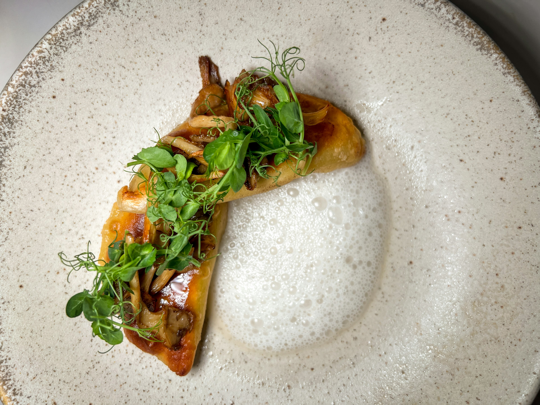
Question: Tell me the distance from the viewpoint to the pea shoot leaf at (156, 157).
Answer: 17.1 cm

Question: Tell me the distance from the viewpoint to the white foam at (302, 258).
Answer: 21.6 cm

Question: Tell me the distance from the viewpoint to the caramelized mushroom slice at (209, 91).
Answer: 19.8 cm

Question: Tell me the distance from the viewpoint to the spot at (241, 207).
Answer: 21.8 cm

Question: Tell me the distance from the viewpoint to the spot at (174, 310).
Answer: 19.0 cm

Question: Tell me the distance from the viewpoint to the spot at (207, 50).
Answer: 20.5 cm

